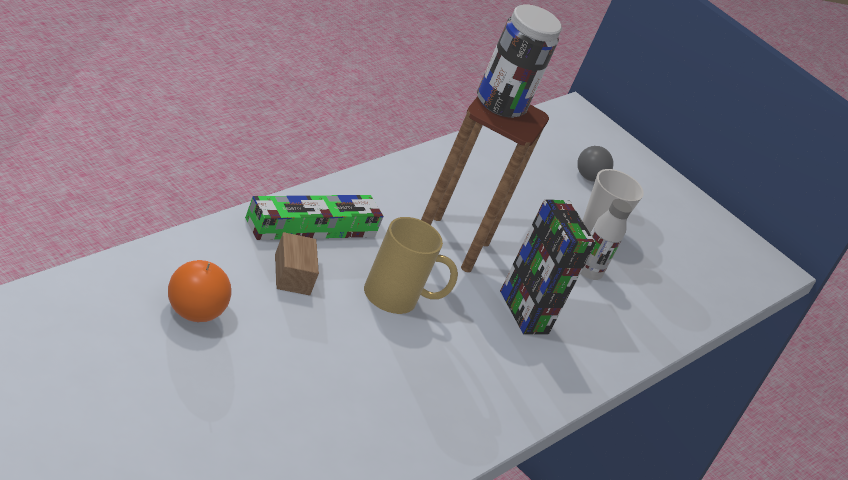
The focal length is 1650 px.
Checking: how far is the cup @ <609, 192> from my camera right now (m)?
~2.44 m
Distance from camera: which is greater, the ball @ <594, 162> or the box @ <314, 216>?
the ball
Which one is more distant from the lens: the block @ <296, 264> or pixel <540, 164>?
pixel <540, 164>
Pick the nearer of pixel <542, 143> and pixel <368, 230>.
pixel <368, 230>
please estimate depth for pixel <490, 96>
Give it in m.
~2.19 m
